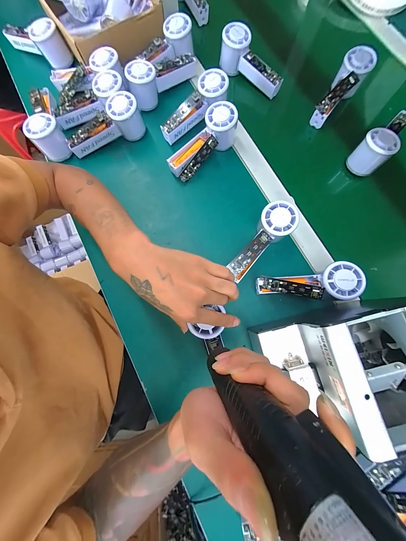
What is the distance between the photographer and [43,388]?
275 mm

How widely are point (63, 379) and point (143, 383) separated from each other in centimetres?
11.8

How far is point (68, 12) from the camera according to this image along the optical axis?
0.429m

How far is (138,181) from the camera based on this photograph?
410 millimetres

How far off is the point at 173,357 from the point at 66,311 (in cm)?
18.7

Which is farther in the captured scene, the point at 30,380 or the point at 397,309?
the point at 30,380

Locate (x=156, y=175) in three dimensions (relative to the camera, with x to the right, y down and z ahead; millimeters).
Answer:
(-93, -191, 413)

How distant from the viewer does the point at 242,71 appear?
0.443 metres

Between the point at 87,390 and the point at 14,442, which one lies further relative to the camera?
the point at 87,390

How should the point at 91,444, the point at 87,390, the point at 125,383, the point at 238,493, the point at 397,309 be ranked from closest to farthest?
the point at 238,493 < the point at 397,309 < the point at 91,444 < the point at 87,390 < the point at 125,383

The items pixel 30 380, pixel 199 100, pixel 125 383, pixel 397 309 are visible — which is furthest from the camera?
pixel 125 383

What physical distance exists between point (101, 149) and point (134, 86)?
0.131 meters

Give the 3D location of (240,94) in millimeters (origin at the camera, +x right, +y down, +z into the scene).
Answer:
(89, -417, 487)

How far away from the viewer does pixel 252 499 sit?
0.086 meters

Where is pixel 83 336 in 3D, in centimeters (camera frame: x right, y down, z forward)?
(-20.9, 11.5, 35.9)

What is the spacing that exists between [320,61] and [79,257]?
1.124 meters

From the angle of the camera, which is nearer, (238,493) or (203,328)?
(238,493)

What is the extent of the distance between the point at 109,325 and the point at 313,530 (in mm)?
439

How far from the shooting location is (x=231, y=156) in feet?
1.355

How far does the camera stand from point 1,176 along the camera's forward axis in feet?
0.769

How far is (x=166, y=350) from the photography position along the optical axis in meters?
0.359

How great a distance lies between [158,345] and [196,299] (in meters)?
0.177

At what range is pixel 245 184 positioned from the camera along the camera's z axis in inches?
15.83
